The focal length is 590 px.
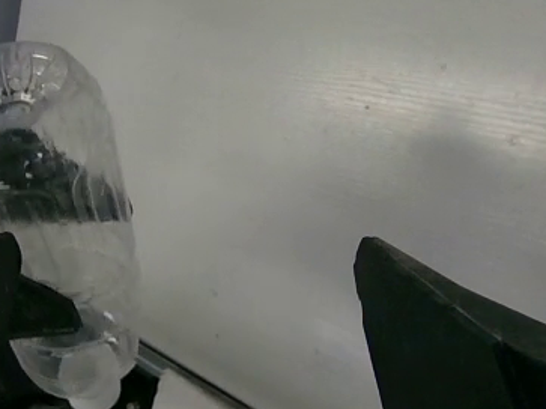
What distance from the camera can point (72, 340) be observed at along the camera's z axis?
243mm

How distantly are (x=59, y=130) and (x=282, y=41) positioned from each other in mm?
336

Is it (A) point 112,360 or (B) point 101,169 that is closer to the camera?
(B) point 101,169

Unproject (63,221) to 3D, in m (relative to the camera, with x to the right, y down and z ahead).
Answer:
(-0.075, 0.006, 0.205)

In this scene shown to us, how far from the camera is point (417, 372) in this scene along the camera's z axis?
0.360 feet

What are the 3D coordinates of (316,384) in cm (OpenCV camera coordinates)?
(3.4, 14.7, 50.0)

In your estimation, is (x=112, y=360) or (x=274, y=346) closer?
(x=112, y=360)

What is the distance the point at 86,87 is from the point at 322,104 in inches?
11.87

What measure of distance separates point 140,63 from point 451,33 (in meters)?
0.314

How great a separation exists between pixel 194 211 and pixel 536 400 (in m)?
0.504

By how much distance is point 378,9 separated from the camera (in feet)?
1.484

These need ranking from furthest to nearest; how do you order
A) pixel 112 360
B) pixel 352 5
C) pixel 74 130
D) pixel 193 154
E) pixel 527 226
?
pixel 193 154 > pixel 352 5 > pixel 527 226 > pixel 112 360 > pixel 74 130

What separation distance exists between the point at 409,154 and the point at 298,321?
168 millimetres

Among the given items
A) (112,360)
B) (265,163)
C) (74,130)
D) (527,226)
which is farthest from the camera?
(265,163)

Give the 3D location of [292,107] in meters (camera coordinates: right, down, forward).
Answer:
(0.015, -0.082, 0.498)

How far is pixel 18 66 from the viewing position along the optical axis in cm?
19.3

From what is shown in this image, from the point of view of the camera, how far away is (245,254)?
1.748 ft

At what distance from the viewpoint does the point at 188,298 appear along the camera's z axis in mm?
575

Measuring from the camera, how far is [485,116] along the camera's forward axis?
415 mm

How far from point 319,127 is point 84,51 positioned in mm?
316

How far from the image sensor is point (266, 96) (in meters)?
0.511

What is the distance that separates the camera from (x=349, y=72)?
1.534ft

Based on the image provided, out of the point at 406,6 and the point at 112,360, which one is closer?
the point at 112,360
